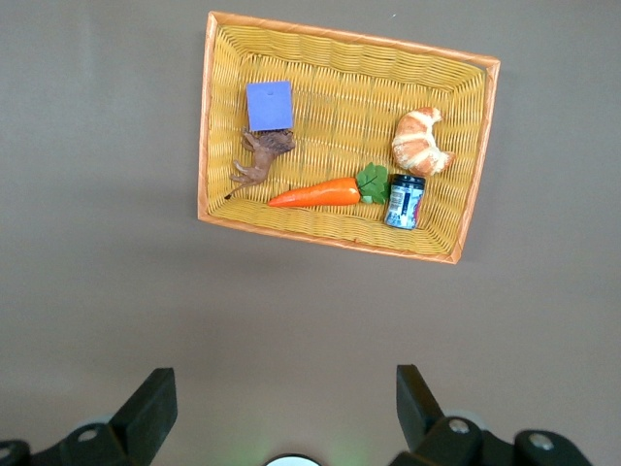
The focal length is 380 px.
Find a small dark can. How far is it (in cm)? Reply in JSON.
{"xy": [408, 188], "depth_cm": 54.7}
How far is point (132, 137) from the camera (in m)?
0.585
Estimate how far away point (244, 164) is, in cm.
58.3
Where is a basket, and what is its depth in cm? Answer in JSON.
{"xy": [356, 83], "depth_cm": 55.4}
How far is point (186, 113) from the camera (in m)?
0.575
